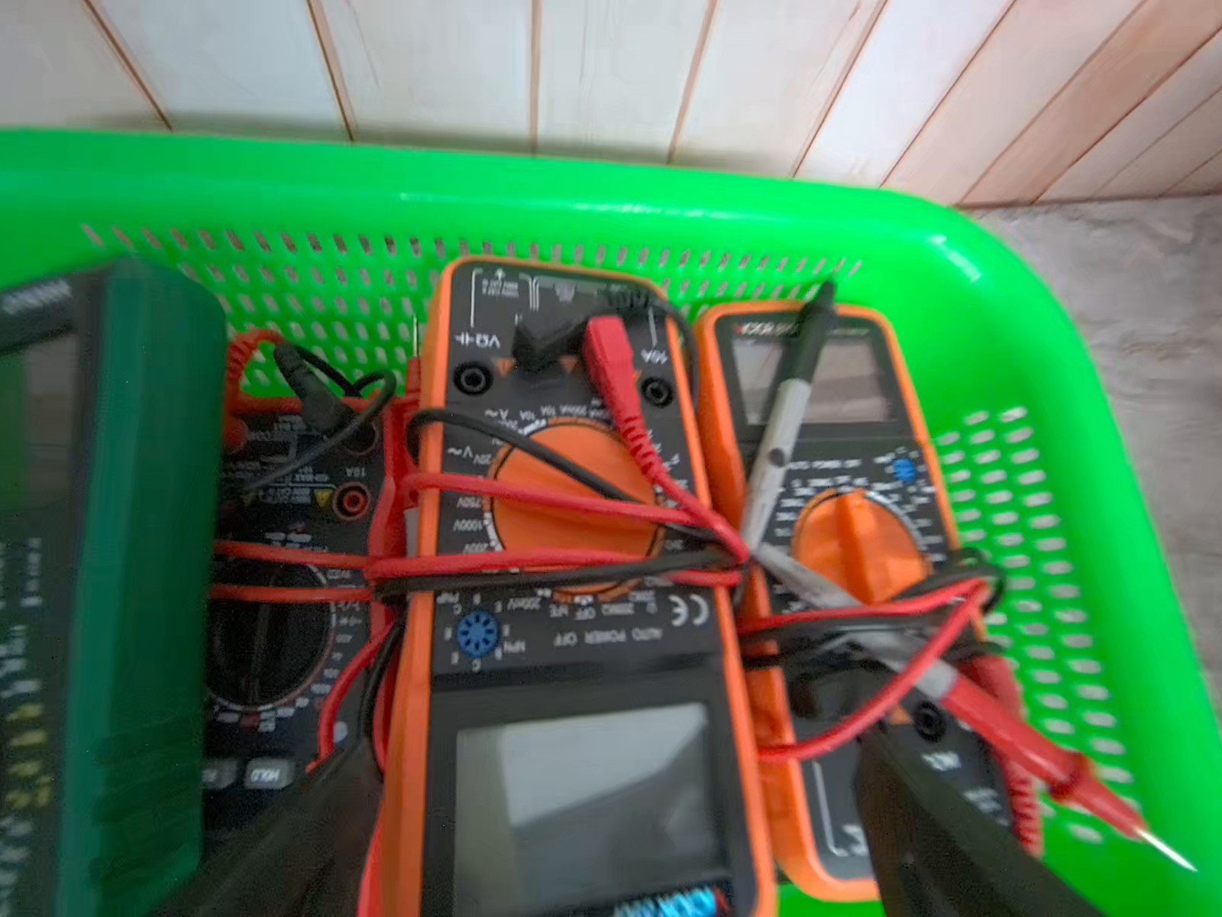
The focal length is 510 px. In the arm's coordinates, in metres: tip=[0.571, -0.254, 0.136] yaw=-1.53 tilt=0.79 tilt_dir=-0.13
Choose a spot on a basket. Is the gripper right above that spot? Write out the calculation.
Basket: at (609, 198)
Spot straight below the gripper: (601, 742)
Gap right in the picture ≈ 0.002 m
Gap up in the picture ≈ 0.140 m
Picture right, in the arm's axes = (cos(yaw), sin(yaw)) = (cos(-1.53), sin(-1.53)) = (0.041, -0.999)
Picture up, in the arm's axes = (-sin(yaw), cos(yaw)) = (0.999, 0.041)
Move = gap right * picture right + gap up * picture up = 0.002 * (0.041, -0.999) + 0.140 * (0.999, 0.041) = (0.140, 0.004) m
New position = tip + move = (0.571, -0.254) + (0.140, 0.004) = (0.711, -0.250) m
Distance to move = sqrt(0.140^2 + 0.004^2) = 0.140 m
Lined up (within 0.02 m)? 0.140 >= 0.02, so no
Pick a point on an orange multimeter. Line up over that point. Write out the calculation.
Orange multimeter: at (583, 531)
Spot straight below the gripper: (601, 742)
Gap right in the picture ≈ -0.004 m
Gap up in the picture ≈ 0.043 m
Picture right, in the arm's axes = (cos(yaw), sin(yaw)) = (cos(-1.53), sin(-1.53)) = (0.041, -0.999)
Picture up, in the arm's axes = (-sin(yaw), cos(yaw)) = (0.999, 0.041)
Move = gap right * picture right + gap up * picture up = -0.004 * (0.041, -0.999) + 0.043 * (0.999, 0.041) = (0.043, 0.006) m
New position = tip + move = (0.571, -0.254) + (0.043, 0.006) = (0.614, -0.248) m
Distance to move = sqrt(0.043^2 + 0.006^2) = 0.043 m
Lined up before the move (within 0.02 m)? 0.043 >= 0.02, so no
